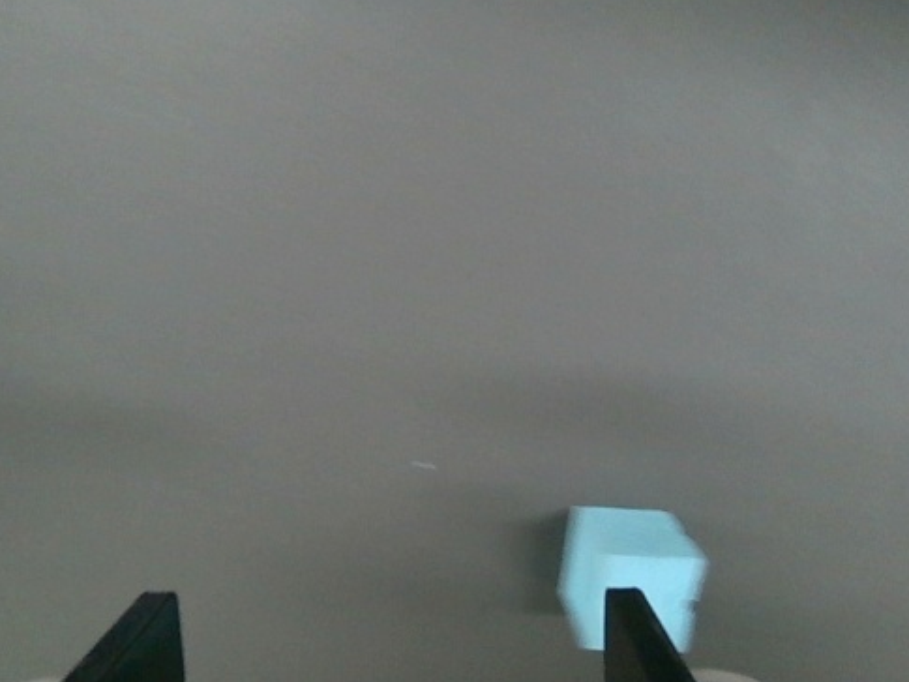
how far left or right do the fingers have to go to be in line with the blue block located at <632, 574> Answer: Just about 115 mm right.
How far does the hand need to go straight ahead to be even with the blue block located at <632, 574>? Answer: 229 mm more.
